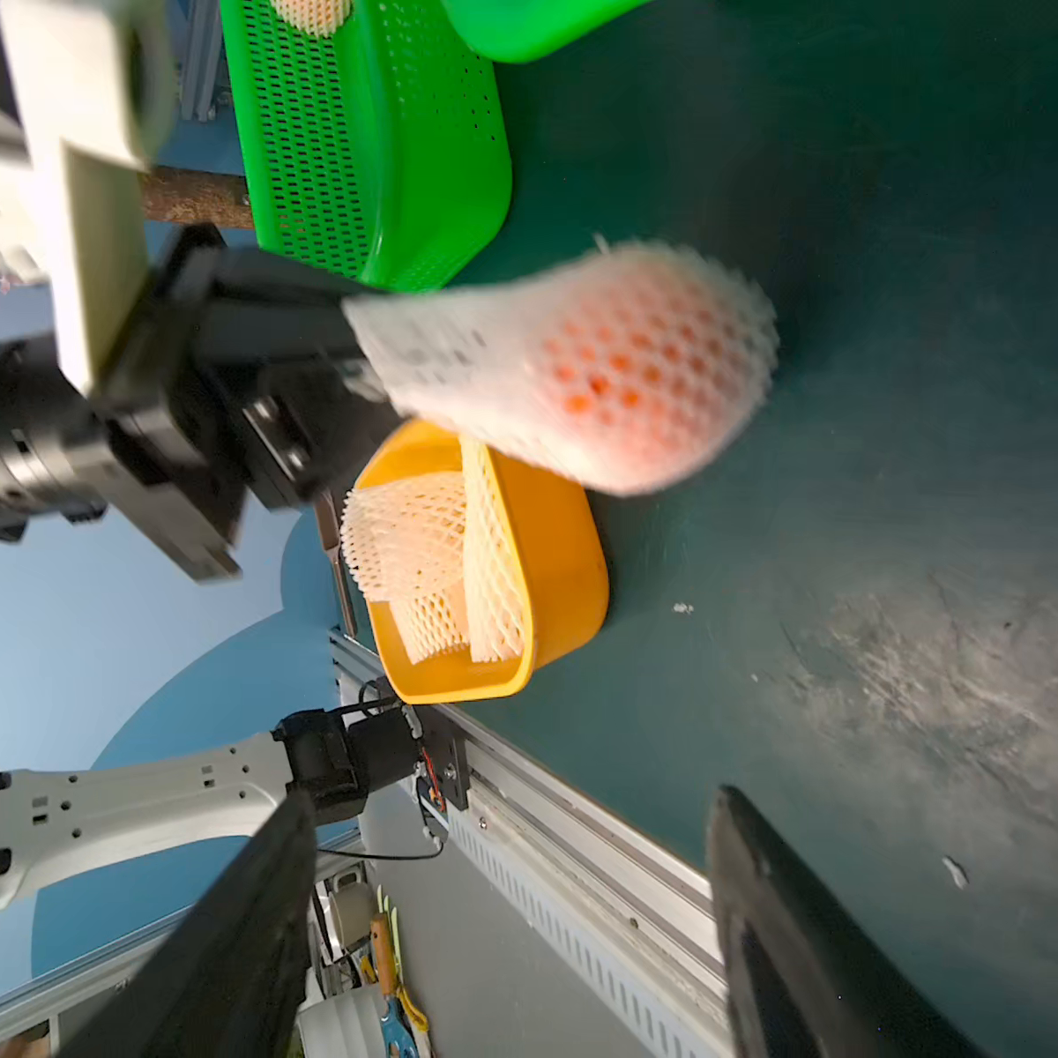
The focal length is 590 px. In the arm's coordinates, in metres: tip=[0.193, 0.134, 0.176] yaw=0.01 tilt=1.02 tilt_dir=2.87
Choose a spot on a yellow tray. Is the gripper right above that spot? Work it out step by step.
Yellow tray: pixel (546, 509)
Spot straight below the gripper: (968, 600)
Gap right in the image: about -0.171 m
Gap up in the image: about -0.004 m
Image right, in the arm's axes = (cos(yaw), sin(yaw)) = (cos(0.01), sin(0.01)) = (1.000, 0.010)
Image up, in the arm's axes = (-sin(yaw), cos(yaw)) = (-0.010, 1.000)
Move = gap right * image right + gap up * image up = -0.171 * (1.000, 0.010) + (-0.004) * (-0.010, 1.000) = (-0.171, -0.006) m
Target = tip + move = (0.193, 0.134) + (-0.171, -0.006) = (0.022, 0.128) m
Length of the move = sqrt((-0.171)^2 + (-0.006)^2) = 0.171 m
Lined up (within 0.02 m)? 0.171 >= 0.02, so no
